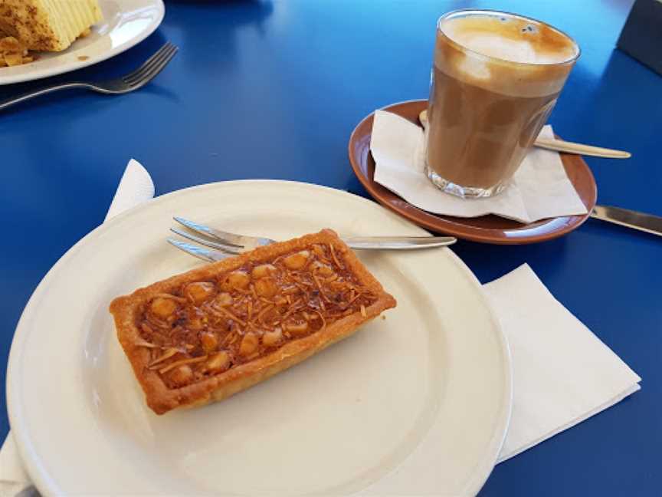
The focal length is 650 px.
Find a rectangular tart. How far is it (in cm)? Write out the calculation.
Location: (243, 319)
Endpoints: (128, 358), (371, 275)
Size in the image = sqrt((371 - 128)^2 + (358 - 275)^2) = 257 px
True size ≈ 11.5 cm
Distance = focal length * true size / size in the image = 650 * 11.5 / 257 = 29.1 cm
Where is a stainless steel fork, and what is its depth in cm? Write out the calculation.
Location: (253, 241)
Endpoints: (168, 239), (453, 241)
Size in the image = sqrt((453 - 168)^2 + (241 - 239)^2) = 285 px
True size ≈ 14.7 cm
Distance = focal length * true size / size in the image = 650 * 14.7 / 285 = 33.5 cm
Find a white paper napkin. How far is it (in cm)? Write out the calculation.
Location: (511, 204)
Endpoints: (373, 155), (583, 204)
Size in the image = sqrt((583 - 373)^2 + (204 - 155)^2) = 216 px
True size ≈ 12.9 cm
Distance = focal length * true size / size in the image = 650 * 12.9 / 216 = 38.8 cm
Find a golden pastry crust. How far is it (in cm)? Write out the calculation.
Location: (245, 367)
Endpoints: (132, 363), (376, 280)
Size in the image = sqrt((376 - 132)^2 + (363 - 280)^2) = 258 px
True size ≈ 11.3 cm
Distance = focal length * true size / size in the image = 650 * 11.3 / 258 = 28.5 cm
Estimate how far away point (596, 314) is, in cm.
33.8
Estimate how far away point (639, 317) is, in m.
0.339
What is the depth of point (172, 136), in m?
0.430
